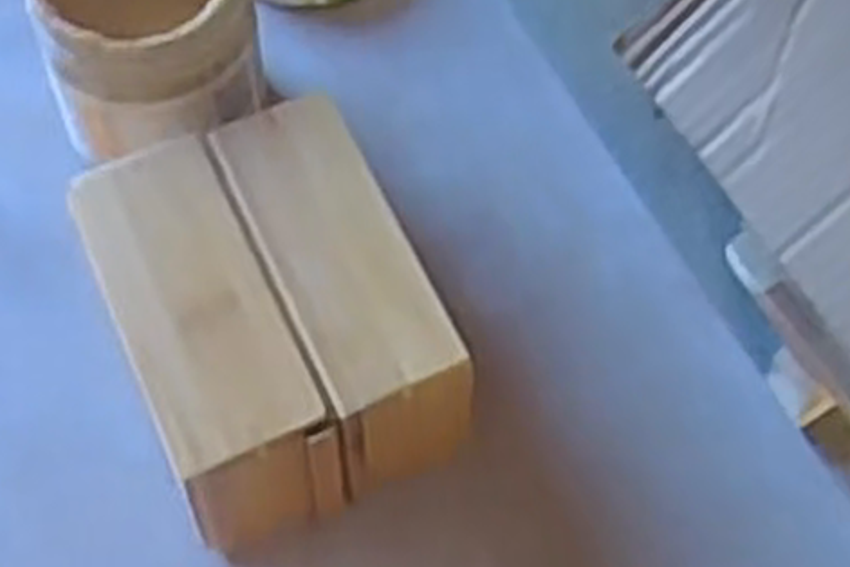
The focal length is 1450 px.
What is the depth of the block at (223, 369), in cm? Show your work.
Endpoints: (133, 154), (289, 525)
Real size ≈ 14.5 cm
Apparent size = √((289 - 133)² + (525 - 154)²) = 402 px
Depth = focal length × real size / apparent size = 1450 × 14.5 / 402 = 52.3 cm
